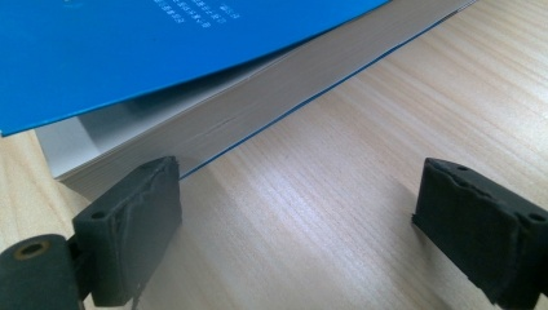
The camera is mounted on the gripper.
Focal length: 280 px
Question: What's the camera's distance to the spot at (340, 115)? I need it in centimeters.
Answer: 12.3 cm.

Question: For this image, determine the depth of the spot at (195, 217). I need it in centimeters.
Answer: Looks like 10.2 cm.

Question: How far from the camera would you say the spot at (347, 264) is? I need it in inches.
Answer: Its depth is about 3.7 in.

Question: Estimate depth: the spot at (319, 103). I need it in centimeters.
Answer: The depth is 12.6 cm.

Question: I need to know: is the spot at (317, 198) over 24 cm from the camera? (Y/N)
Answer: N

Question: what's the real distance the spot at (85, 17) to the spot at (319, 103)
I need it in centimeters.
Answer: Roughly 9.1 cm.

